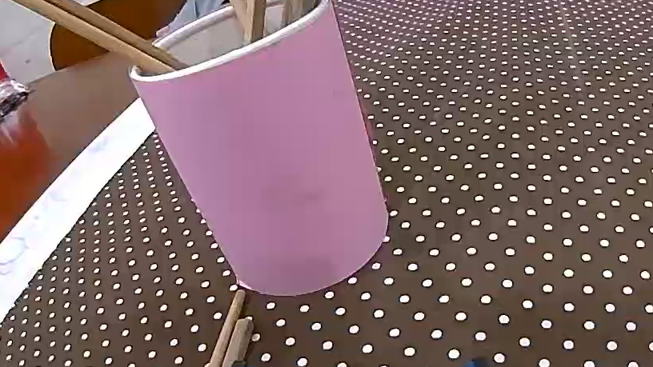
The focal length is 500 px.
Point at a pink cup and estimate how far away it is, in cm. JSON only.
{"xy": [261, 129], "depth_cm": 15.7}
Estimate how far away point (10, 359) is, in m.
0.229
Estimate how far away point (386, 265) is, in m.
0.210
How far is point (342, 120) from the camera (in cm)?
17.5
